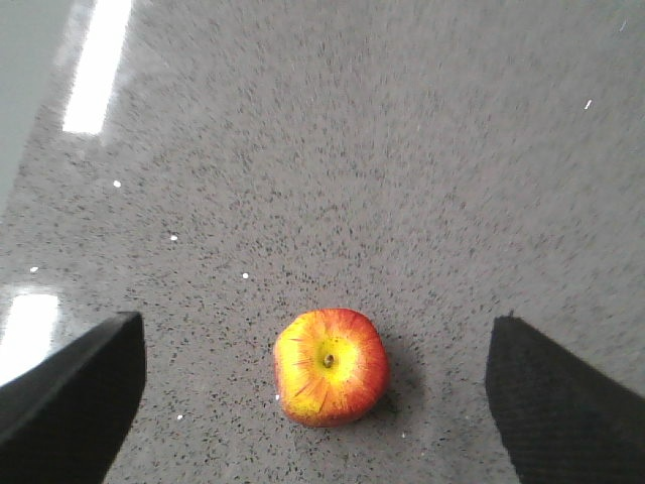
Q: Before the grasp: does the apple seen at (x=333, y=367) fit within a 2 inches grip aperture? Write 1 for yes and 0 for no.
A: 0
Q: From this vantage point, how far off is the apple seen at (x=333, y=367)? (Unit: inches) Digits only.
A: 11.3
